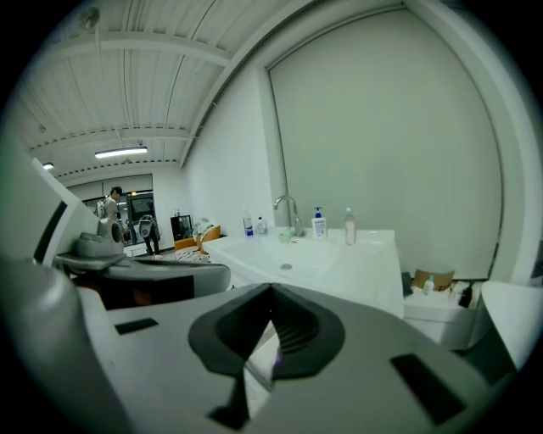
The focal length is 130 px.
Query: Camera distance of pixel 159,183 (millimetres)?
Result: 3179 mm
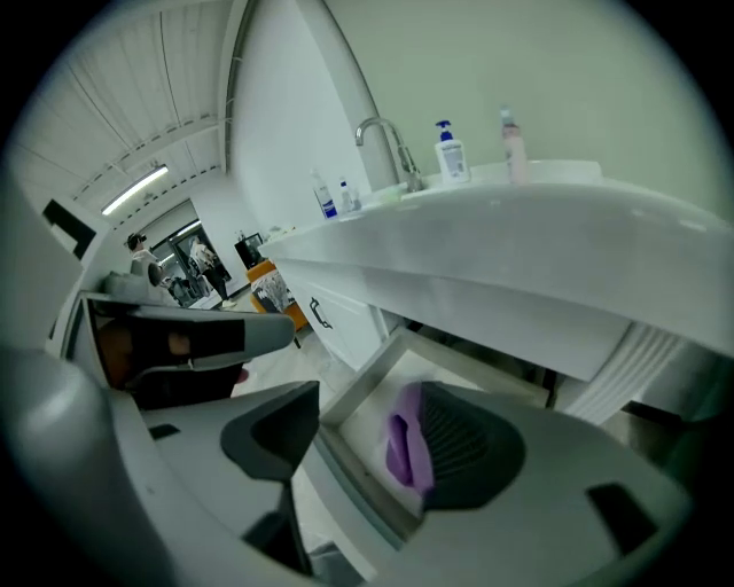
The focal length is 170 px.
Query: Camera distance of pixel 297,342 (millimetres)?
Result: 1266 mm
